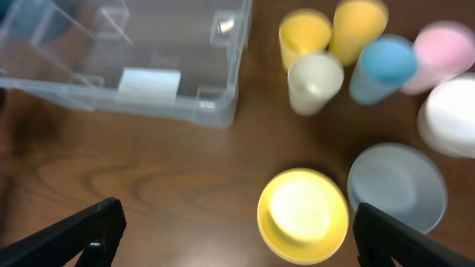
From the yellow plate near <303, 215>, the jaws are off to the left as seen in the photo.
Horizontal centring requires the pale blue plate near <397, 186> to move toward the left.
